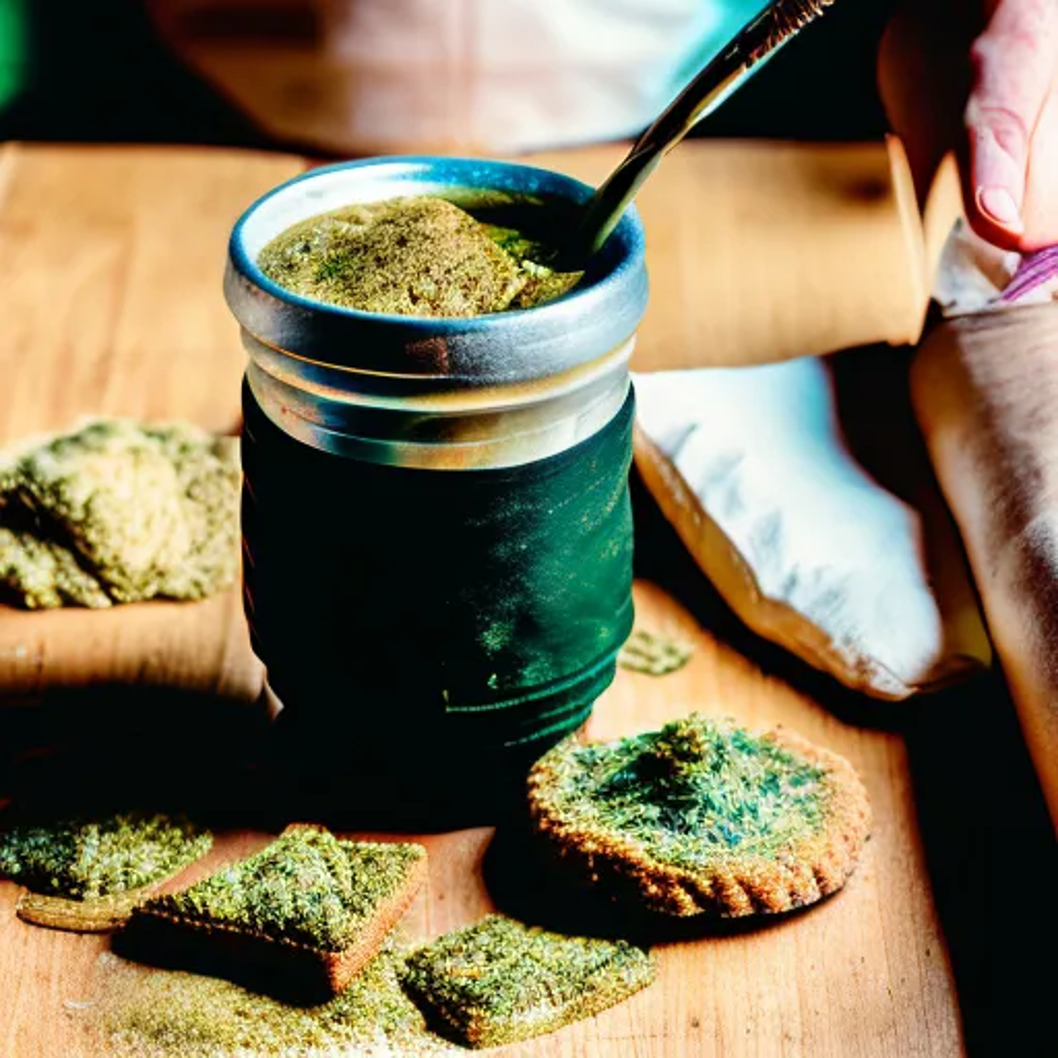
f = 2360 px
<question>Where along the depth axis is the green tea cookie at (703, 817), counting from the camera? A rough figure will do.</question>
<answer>Close to 45cm.</answer>
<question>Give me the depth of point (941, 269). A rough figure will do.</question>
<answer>56cm from the camera.</answer>
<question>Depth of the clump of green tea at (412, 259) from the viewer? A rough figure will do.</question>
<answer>Depth: 43cm.</answer>
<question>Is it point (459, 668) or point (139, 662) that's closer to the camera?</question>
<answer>Point (459, 668), by the look of it.</answer>
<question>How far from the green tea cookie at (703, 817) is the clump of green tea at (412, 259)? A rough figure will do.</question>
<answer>It comes to 12cm.</answer>
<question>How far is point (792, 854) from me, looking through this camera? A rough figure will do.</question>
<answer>I'd say 45cm.</answer>
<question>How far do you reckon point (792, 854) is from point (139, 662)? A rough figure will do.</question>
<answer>Close to 16cm.</answer>
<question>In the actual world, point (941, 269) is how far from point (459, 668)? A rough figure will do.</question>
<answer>It's about 18cm.</answer>
